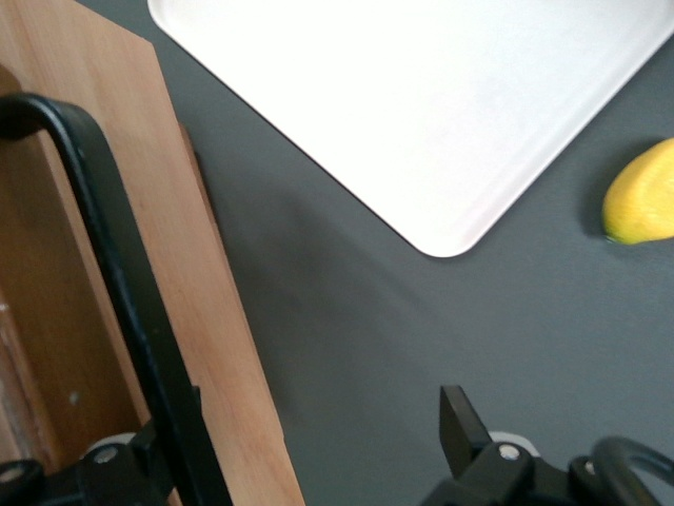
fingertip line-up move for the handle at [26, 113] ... left by 2.9 inches, up by 3.8 inches
